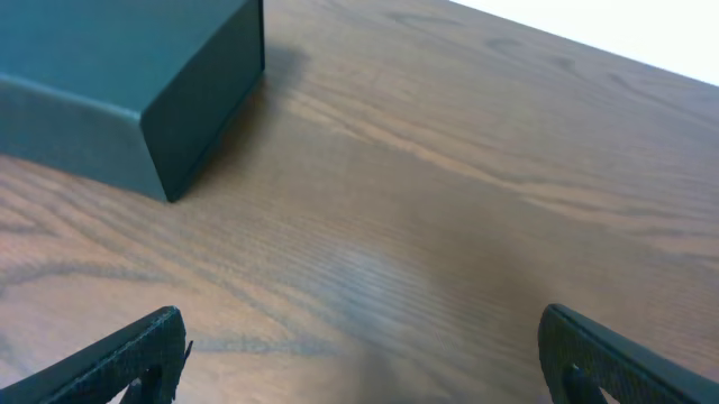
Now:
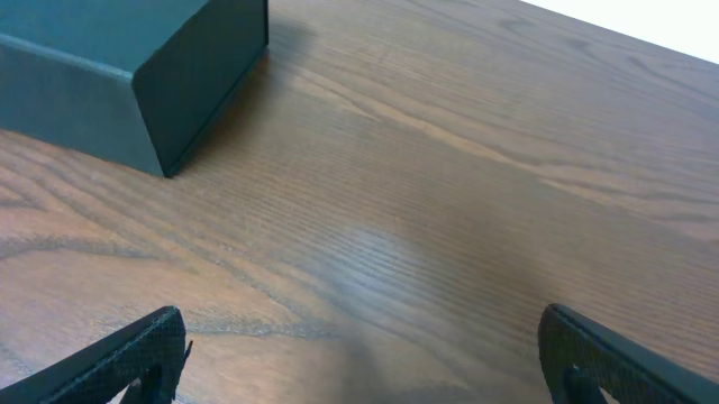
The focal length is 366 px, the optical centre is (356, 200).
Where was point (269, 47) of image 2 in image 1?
[265, 72]
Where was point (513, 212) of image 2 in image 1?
[497, 230]
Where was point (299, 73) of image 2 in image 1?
[294, 97]
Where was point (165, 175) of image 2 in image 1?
[169, 200]
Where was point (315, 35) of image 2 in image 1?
[309, 58]
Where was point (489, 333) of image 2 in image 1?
[472, 347]
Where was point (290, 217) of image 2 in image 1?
[286, 238]
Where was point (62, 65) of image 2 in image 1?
[75, 106]
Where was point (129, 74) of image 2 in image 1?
[137, 114]
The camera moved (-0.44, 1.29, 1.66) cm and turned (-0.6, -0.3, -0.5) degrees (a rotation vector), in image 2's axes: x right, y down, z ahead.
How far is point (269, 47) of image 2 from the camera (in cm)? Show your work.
Match in image 1: (265, 72)
Lens distortion: small
With the camera's turn undone = (265, 72) rotated by (0.6, 0.3, 0.5) degrees = (268, 67)
Shift in y = 67 - 47 = 20 px
Pixels from centre = 67 - 200 = -133 px
Depth = (focal length * move down - pixels from centre * move ahead) / shift = (366 * 1.29 - (-133) * 1.66) / 20 = (472.14 - (-220.78)) / 20 = 692.92 / 20 = 34.6 cm
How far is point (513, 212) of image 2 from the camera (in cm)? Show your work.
Match in image 1: (497, 230)
Lens distortion: small
With the camera's turn undone = (497, 230) rotated by (0.6, 0.3, 0.5) degrees = (499, 227)
Shift in y = 227 - 212 = 15 px
Pixels from centre = 227 - 200 = 27 px
Depth = (focal length * move down - pixels from centre * move ahead) / shift = (366 * 1.29 - 27 * 1.66) / 15 = (472.14 - 44.82) / 15 = 427.32 / 15 = 28.5 cm
